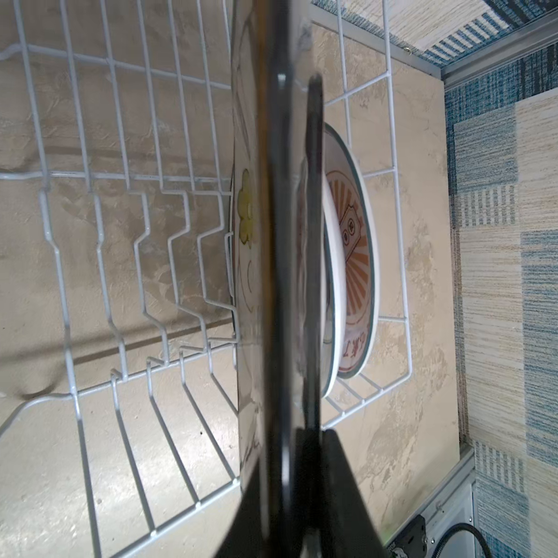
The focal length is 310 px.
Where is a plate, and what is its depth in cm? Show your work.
Pixel: (342, 169)
Edges: (347, 147), (362, 368)
Apparent size = √((362 - 347)² + (368 - 147)²) = 222 px
True size ≈ 13.3 cm
Depth = focal length × true size / apparent size = 310 × 13.3 / 222 = 18.6 cm
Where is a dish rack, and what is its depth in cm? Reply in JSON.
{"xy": [193, 187], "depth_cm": 29.1}
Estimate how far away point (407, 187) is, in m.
0.515
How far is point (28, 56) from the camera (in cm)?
21.8
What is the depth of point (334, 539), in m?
0.063
